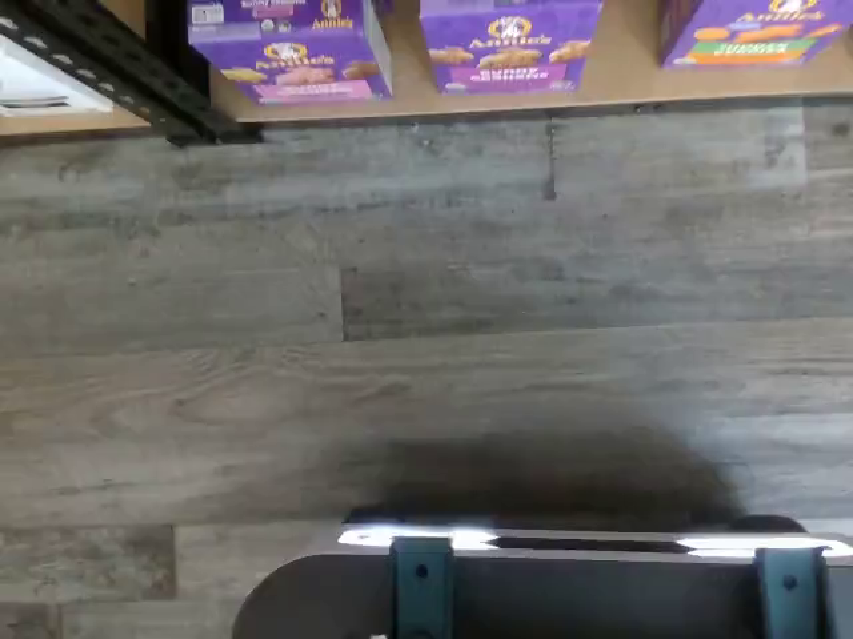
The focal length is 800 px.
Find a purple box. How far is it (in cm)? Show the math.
Pixel: (489, 45)
Opposite edges: (429, 47), (588, 47)
Size in the image = 588 − 429 = 159 px
Physical size ≈ 13.4 cm
Depth = focal length × physical size / size in the image = 800 × 13.4 / 159 = 67.4 cm
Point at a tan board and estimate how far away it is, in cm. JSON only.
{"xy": [623, 72], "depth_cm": 80.1}
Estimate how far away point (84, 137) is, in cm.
91.9
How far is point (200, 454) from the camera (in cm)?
90.0
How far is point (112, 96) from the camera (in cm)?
72.8
